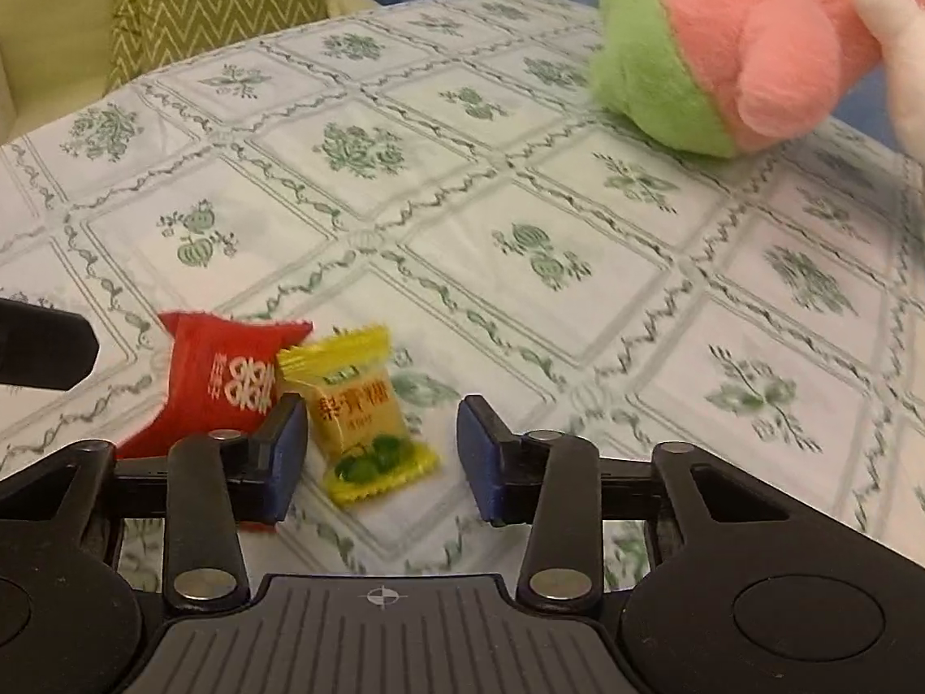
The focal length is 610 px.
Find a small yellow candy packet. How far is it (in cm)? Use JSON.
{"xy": [340, 374], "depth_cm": 15.7}
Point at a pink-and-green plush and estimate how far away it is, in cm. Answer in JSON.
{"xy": [737, 40], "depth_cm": 22.2}
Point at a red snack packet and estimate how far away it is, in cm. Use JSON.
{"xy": [222, 362], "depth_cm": 14.9}
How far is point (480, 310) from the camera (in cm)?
19.9
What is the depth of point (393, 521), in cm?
14.2
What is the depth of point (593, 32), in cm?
44.9
